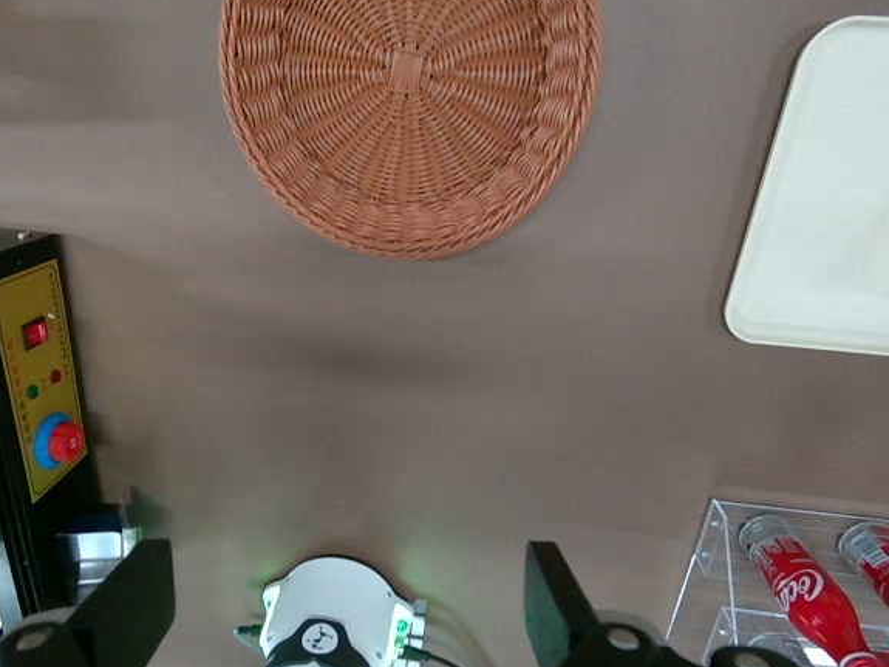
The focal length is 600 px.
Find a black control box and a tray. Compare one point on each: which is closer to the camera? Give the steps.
Black control box: at (31, 383), depth: about 57.3 cm
Tray: at (818, 195), depth: about 50.6 cm
Compare the depths: 50.6 < 57.3
Closer to the camera: tray
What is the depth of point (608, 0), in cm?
46.7
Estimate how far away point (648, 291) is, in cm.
55.5
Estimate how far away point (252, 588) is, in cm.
76.2
